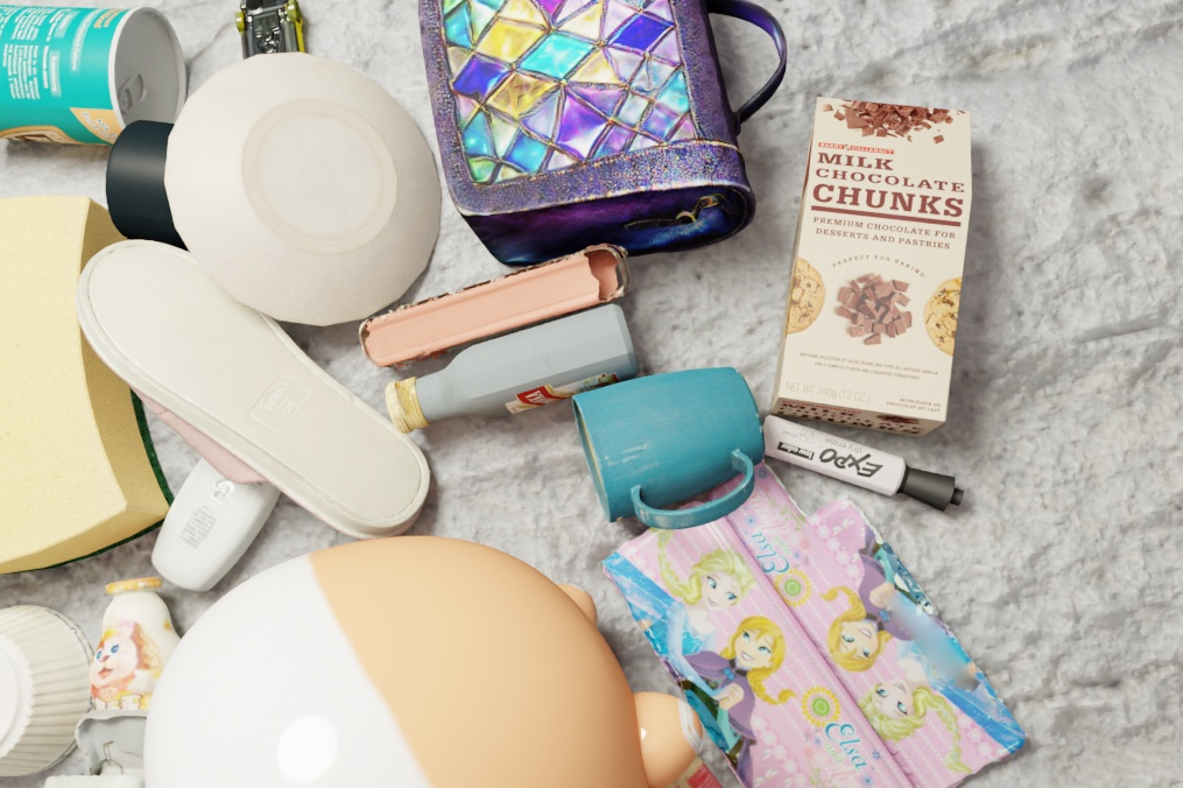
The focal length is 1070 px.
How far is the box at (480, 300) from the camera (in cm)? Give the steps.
Endpoints: (362, 348), (627, 266)
Actual size ≈ 18.2 cm
Apparent size = √((627 - 362)² + (348 - 266)²) = 277 px
Distance = focal length × actual size / apparent size = 1070 × 18.2 / 277 = 70.3 cm
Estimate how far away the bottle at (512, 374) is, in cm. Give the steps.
Endpoints: (389, 411), (631, 336)
Actual size ≈ 16.5 cm
Apparent size = √((631 - 389)² + (411 - 336)²) = 253 px
Distance = focal length × actual size / apparent size = 1070 × 16.5 / 253 = 69.8 cm
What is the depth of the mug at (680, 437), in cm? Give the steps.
Endpoints: (582, 447), (764, 447)
Actual size ≈ 11.1 cm
Apparent size = 764 - 582 = 182 px
Distance = focal length × actual size / apparent size = 1070 × 11.1 / 182 = 65.3 cm
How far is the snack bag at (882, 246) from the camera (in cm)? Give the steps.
Endpoints: (904, 104), (856, 426)
Actual size ≈ 20.4 cm
Apparent size = √((904 - 856)² + (426 - 104)²) = 326 px
Distance = focal length × actual size / apparent size = 1070 × 20.4 / 326 = 67.0 cm
